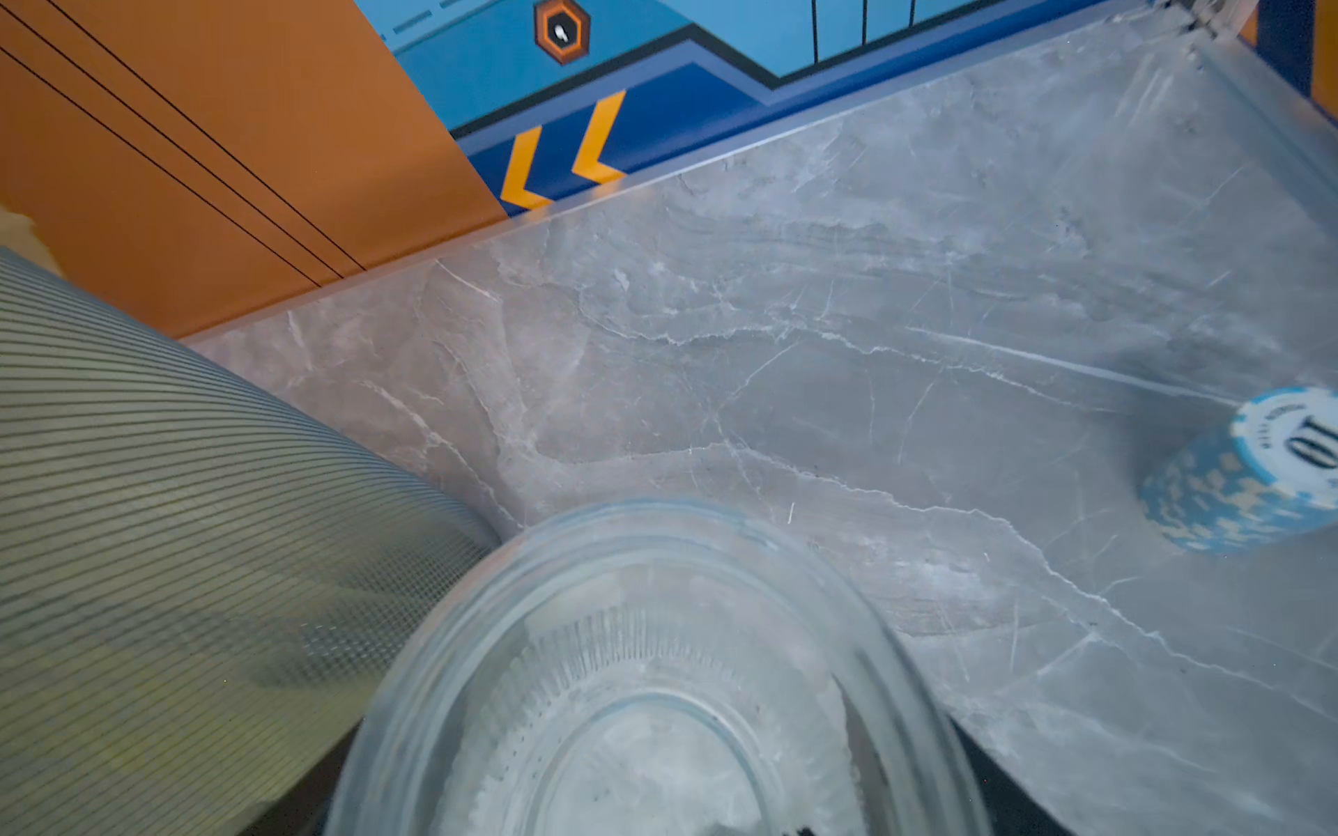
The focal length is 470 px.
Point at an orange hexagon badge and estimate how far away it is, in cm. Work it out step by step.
Position in the image: (573, 39)
Edge pixels: (535, 32), (589, 32)
Size in pixels = 589 - 535 = 54 px
Real size ~ 4.3 cm
Distance from the camera = focal length * real size / size in pixels = 470 * 4.3 / 54 = 37.4 cm
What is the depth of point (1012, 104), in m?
0.327
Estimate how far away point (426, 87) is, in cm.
39.7
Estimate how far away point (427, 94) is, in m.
0.402
